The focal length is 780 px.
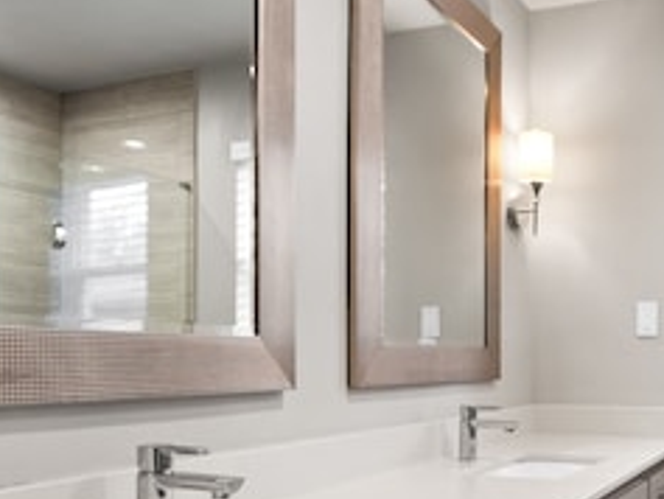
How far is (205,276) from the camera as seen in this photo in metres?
1.49

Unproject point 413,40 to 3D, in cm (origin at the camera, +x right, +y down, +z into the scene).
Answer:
(24, -54, 217)

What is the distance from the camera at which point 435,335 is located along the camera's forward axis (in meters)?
2.15

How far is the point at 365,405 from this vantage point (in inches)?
73.6

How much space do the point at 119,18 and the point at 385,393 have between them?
99 centimetres

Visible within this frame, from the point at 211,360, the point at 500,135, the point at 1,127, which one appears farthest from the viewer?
the point at 500,135

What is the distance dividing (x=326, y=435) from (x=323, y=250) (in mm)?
409

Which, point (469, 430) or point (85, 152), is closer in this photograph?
point (85, 152)

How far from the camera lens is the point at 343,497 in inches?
61.5

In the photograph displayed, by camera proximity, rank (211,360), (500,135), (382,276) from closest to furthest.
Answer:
(211,360), (382,276), (500,135)

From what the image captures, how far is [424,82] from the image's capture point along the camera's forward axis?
221 cm

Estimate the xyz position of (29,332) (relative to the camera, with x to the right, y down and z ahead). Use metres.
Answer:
(-0.40, 0.13, 1.21)

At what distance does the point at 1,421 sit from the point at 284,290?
1.95 ft

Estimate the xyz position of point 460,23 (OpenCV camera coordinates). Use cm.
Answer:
(40, -65, 239)

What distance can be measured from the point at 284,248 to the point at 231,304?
0.58 ft

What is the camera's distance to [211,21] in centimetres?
156

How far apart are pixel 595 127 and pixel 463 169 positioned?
680 mm

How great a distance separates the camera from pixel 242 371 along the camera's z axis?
4.95 ft

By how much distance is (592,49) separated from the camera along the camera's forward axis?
279 centimetres

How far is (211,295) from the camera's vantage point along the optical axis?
1.50m

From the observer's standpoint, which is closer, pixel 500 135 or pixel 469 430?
pixel 469 430

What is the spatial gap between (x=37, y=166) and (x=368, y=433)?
0.91 metres
